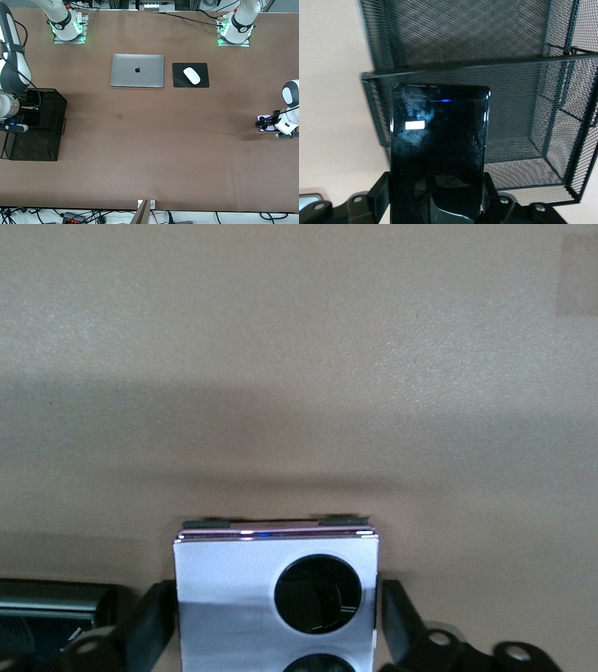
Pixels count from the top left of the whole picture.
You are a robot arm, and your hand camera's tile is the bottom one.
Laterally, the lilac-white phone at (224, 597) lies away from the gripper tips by 2 cm left.
